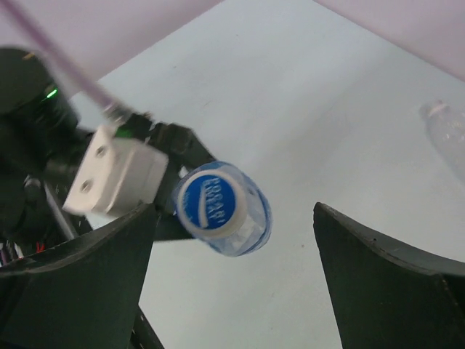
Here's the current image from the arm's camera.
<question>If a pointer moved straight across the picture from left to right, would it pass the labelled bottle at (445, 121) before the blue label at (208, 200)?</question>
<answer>no</answer>
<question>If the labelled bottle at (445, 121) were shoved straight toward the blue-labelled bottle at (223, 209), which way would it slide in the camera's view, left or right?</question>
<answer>left</answer>
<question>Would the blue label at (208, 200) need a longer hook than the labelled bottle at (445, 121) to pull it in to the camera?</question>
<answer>no</answer>
